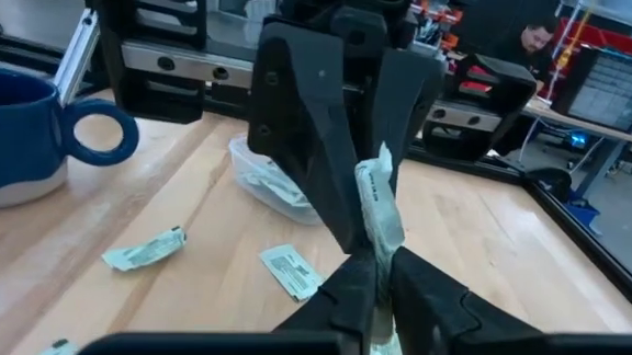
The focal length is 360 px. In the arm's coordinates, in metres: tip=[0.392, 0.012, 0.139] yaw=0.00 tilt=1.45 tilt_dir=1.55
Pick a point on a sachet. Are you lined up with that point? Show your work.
Sachet: at (379, 203)
Going straight down, the gripper lands at: (379, 259)
Error right in the picture ≈ -0.005 m
Error up in the picture ≈ 0.006 m
Picture right, in the arm's axes = (cos(yaw), sin(yaw)) = (cos(0.00), sin(0.00)) = (1.000, 0.000)
Picture up, in the arm's axes = (-sin(yaw), cos(yaw)) = (0.000, 1.000)
Move = error right × picture right + error up × picture up = -0.005 × (1.000, 0.000) + 0.006 × (0.000, 1.000) = (-0.005, 0.006) m
New position = tip + move = (0.392, 0.012) + (-0.005, 0.006) = (0.387, 0.018) m
Length of the move = √((-0.005)² + 0.006²) = 0.008 m
Lined up (within 0.02 m)? 0.008 < 0.02, so yes
